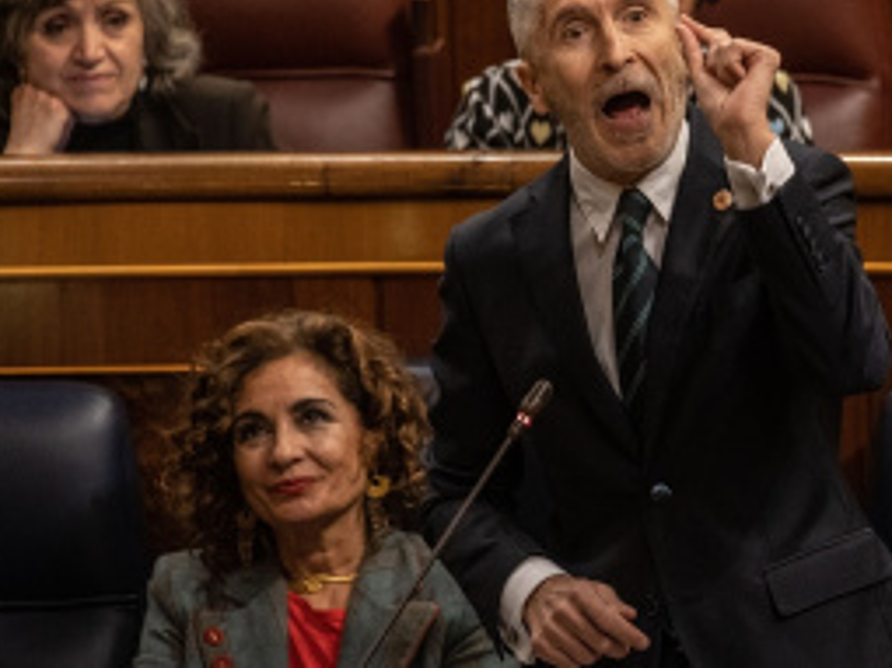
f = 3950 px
Between the microphone stand and pixel column 29, row 340, the lens is nearest to the microphone stand.
The photo places pixel column 620, row 43 at a depth of 4.51 m.
Pixel column 648, row 246 lies at roughly 4.54 m from the camera.
The estimated depth of pixel column 288, row 281 from the camera is 5.11 m.
The distance from the microphone stand near column 477, row 487 to pixel column 620, row 43 is 0.53 m.
